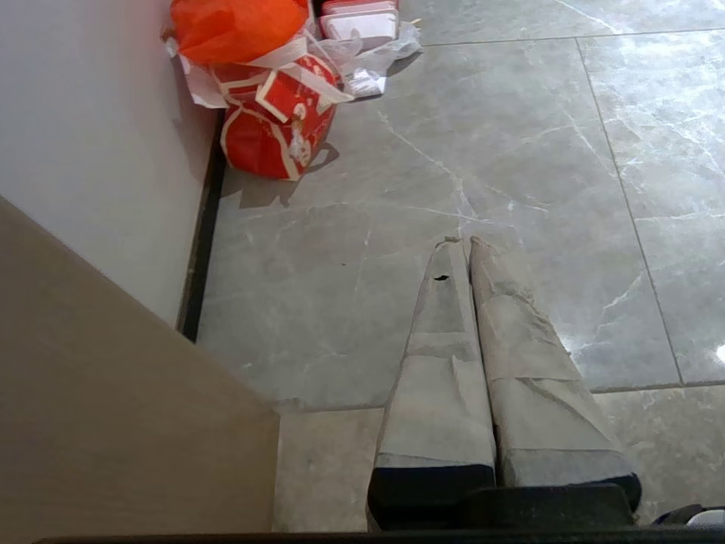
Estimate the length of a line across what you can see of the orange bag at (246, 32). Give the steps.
Real span ~ 18.3 cm
Edges: (175, 32), (297, 32)
Span in pixels = 297 - 175 = 122 px
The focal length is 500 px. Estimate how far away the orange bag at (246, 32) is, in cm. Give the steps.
Distance from the camera = focal length * real span / span in pixels = 500 * 18.3 / 122 = 75.0 cm
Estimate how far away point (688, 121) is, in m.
1.00
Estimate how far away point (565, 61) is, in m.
1.10
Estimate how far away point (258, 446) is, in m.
0.64
